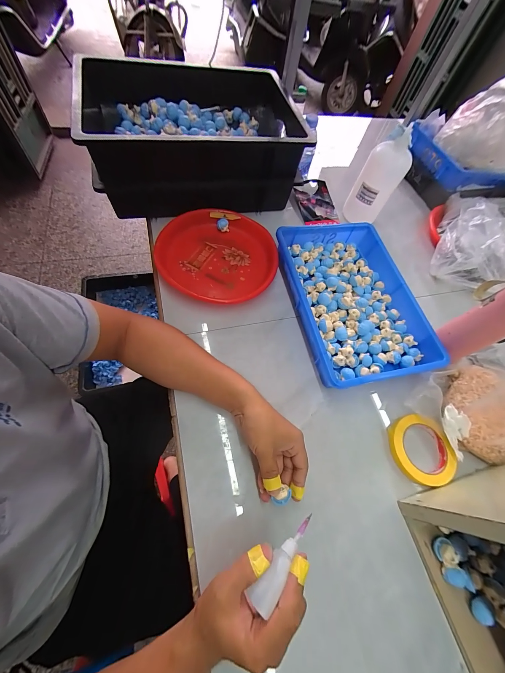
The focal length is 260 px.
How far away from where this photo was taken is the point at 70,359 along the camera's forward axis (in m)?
0.340

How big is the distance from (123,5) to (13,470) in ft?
9.029

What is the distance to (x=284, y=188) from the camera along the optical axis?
592 mm

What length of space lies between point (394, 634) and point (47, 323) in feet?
1.917

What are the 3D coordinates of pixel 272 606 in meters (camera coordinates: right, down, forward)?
(0.019, 0.251, 0.238)

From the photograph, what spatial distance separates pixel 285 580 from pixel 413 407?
34.3 cm

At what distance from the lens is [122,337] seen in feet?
1.306

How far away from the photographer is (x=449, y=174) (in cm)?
69.2

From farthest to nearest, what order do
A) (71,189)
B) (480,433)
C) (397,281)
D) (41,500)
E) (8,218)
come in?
(71,189) > (8,218) > (397,281) > (480,433) > (41,500)

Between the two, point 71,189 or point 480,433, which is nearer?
point 480,433

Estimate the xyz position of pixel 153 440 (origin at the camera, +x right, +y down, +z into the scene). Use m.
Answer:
(-0.217, 0.228, 0.559)

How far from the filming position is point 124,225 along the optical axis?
147.3 centimetres

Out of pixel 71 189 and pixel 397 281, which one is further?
pixel 71 189

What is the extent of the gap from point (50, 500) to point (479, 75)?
2603 millimetres

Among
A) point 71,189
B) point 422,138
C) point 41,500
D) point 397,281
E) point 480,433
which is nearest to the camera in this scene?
point 41,500

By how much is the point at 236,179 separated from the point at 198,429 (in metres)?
0.512

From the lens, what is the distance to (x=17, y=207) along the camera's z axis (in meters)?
1.383

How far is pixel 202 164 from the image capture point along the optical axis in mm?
497

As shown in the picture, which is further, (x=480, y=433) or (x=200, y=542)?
(x=480, y=433)

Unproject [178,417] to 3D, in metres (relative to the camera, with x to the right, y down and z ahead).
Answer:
(-0.121, 0.133, 0.417)

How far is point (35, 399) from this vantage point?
0.317m

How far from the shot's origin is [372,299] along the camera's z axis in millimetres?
557

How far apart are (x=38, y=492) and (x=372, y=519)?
445 millimetres
